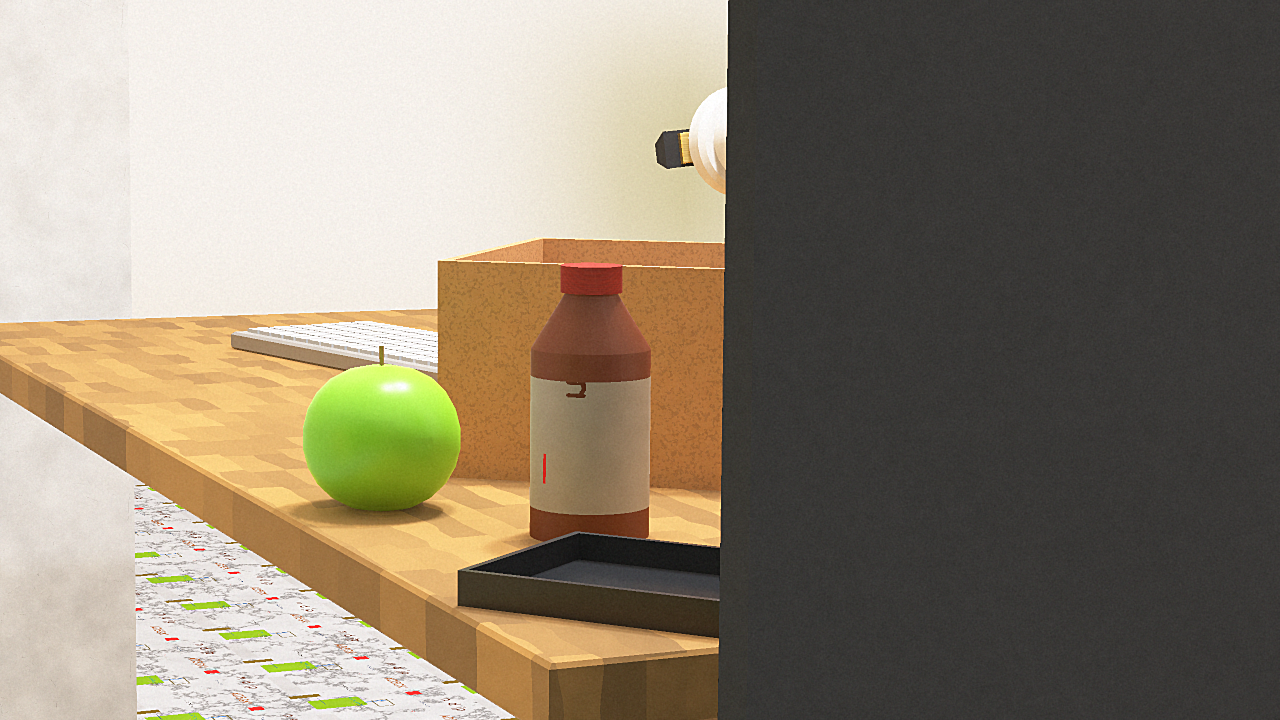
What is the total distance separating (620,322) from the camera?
1204mm

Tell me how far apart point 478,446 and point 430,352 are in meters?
0.465

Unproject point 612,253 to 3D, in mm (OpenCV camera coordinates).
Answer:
(-17, -66, 1561)

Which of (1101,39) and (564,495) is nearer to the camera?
(1101,39)

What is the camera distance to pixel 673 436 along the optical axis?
136.5 cm

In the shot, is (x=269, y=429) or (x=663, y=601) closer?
(x=663, y=601)

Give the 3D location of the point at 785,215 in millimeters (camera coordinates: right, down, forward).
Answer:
(45, -45, 779)

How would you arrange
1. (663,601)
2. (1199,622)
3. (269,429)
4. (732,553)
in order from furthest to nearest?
(269,429) > (663,601) > (1199,622) > (732,553)

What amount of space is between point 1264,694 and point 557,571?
355 mm

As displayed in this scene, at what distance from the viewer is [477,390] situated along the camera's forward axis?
138.8cm

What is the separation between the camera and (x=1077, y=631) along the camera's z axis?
2.764 feet

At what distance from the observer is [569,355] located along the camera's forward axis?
3.914ft

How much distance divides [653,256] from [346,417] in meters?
0.351

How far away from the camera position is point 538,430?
1.209m

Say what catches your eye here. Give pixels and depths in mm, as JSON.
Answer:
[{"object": "bottle", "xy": [590, 412], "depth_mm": 1194}]

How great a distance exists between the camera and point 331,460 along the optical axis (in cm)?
125.8

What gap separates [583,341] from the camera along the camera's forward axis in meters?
1.195

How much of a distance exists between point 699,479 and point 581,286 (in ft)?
0.654
